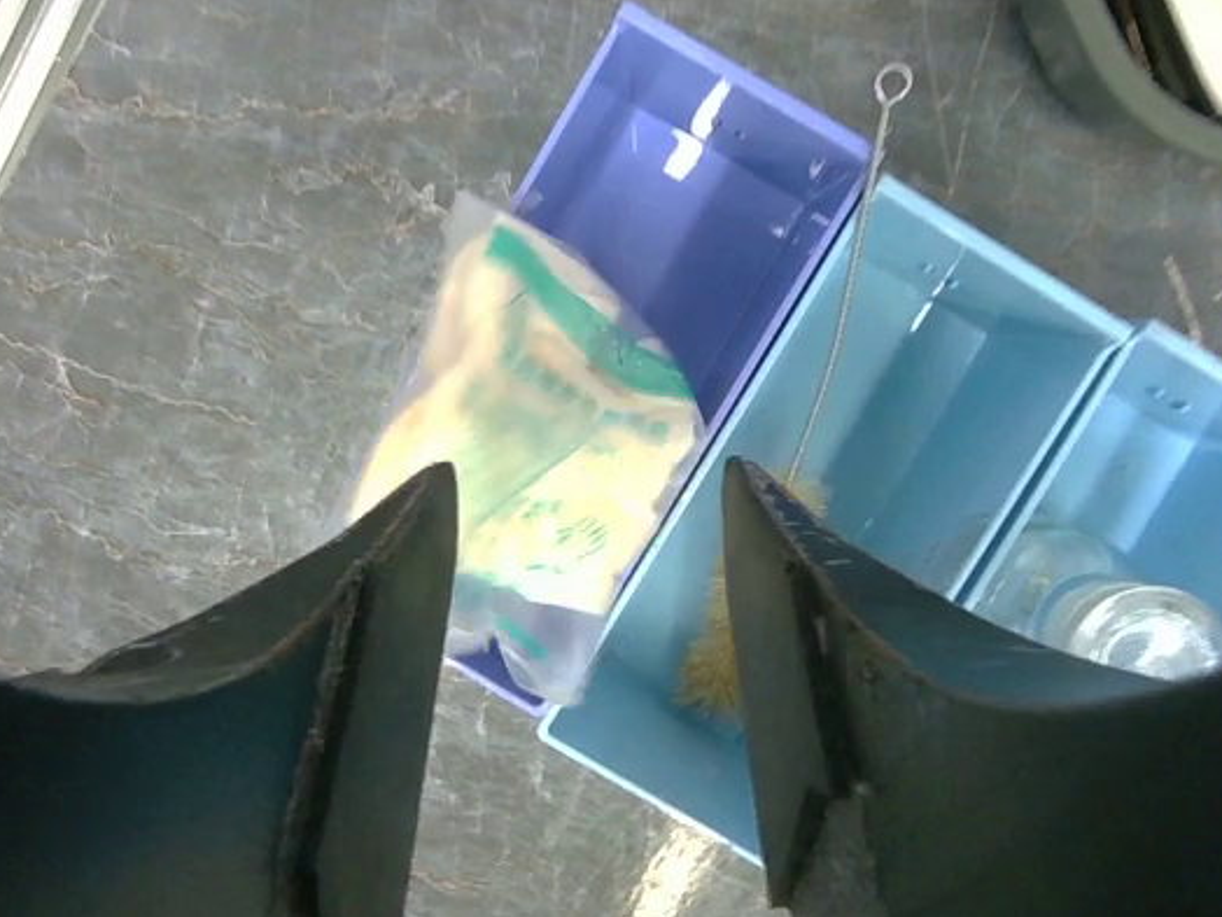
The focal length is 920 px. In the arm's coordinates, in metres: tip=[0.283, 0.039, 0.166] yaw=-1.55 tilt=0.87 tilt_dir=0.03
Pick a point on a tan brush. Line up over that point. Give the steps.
Tan brush: at (707, 673)
Going straight down, the gripper lands at: (594, 454)
Offset right in the image ≈ 0.033 m
Offset up in the image ≈ -0.077 m
Image right, in the arm's axes = (cos(yaw), sin(yaw)) = (cos(-1.55), sin(-1.55)) = (0.021, -1.000)
Image up, in the arm's axes = (-sin(yaw), cos(yaw)) = (1.000, 0.021)
Move = offset right × image right + offset up × image up = 0.033 × (0.021, -1.000) + (-0.077) × (1.000, 0.021) = (-0.076, -0.035) m
Goal = tip + move = (0.283, 0.039) + (-0.076, -0.035) = (0.207, 0.004) m
Distance to move = √((-0.076)² + (-0.035)²) = 0.084 m
Lined up to begin with (within 0.02 m)? 0.084 ≥ 0.02, so no
